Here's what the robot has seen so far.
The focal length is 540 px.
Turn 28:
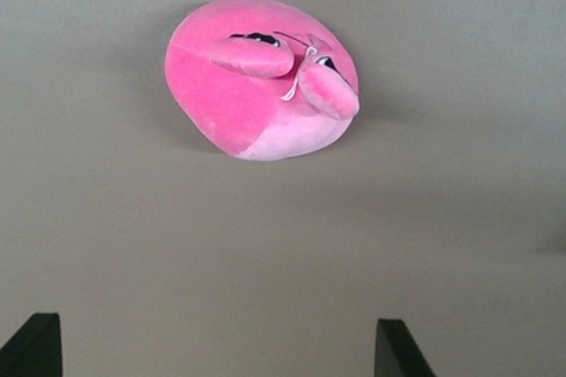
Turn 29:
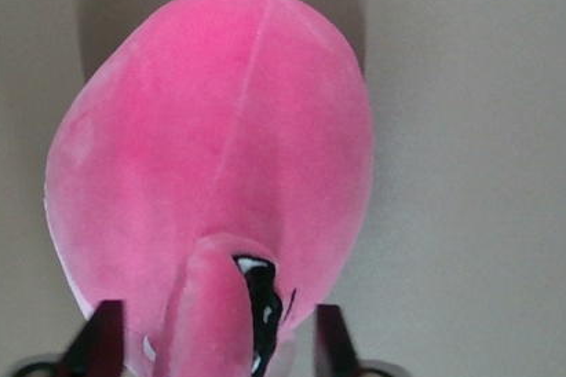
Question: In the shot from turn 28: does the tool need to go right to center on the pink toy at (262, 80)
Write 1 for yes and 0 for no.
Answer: 1

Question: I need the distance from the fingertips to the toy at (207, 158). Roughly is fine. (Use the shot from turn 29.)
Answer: It's 0.06 m.

